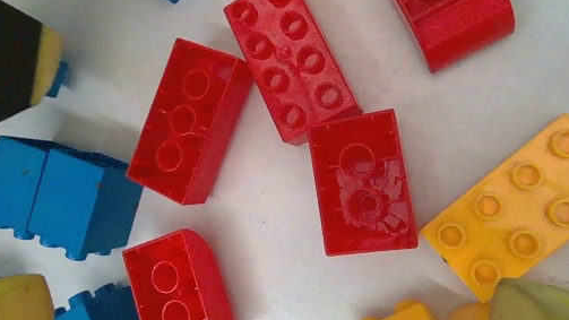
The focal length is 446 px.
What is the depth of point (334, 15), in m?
0.189
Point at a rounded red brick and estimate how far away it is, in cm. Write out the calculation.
Location: (176, 293)
Endpoints: (136, 306), (223, 283)
Span in pixels = sqrt((223 - 136)^2 + (306 - 283)^2) = 90 px
Physical span ≈ 3.7 cm
Depth = focal length * physical span / span in pixels = 446 * 3.7 / 90 = 18.3 cm
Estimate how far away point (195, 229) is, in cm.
20.3
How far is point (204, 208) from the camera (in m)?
0.202
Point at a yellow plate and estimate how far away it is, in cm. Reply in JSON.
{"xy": [527, 203], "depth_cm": 14.9}
